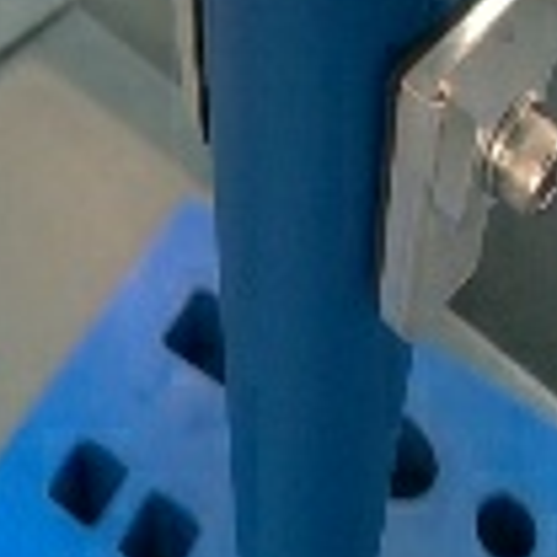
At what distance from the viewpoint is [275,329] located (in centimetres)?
15.0

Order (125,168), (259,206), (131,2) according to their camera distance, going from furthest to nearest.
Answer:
(131,2), (125,168), (259,206)

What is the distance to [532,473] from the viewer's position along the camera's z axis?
309mm

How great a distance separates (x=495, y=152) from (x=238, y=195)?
0.148 feet

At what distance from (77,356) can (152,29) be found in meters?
0.200

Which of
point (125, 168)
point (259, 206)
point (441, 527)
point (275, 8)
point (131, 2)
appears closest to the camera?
point (275, 8)

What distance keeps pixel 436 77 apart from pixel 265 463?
8.6 cm

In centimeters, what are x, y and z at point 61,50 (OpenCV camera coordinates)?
(-12.7, -10.0, 49.7)

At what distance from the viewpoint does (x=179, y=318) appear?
0.345 m

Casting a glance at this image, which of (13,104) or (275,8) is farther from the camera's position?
(13,104)

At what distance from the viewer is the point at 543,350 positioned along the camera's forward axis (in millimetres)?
385

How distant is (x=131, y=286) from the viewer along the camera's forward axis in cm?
34.9

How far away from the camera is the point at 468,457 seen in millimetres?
312

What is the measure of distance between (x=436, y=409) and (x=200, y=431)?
91mm

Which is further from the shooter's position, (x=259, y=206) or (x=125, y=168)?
(x=125, y=168)

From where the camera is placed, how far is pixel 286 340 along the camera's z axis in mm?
151

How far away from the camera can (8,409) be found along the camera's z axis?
14.69 inches

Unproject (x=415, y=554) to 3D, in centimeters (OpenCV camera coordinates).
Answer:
(4.8, 7.3, 29.1)

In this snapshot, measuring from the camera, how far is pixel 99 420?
0.315 metres

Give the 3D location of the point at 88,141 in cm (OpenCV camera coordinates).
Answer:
(-10.4, -5.5, 46.0)

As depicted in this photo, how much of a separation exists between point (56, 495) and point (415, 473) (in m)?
0.140

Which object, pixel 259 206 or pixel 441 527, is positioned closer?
pixel 259 206

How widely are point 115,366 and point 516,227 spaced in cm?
18.2
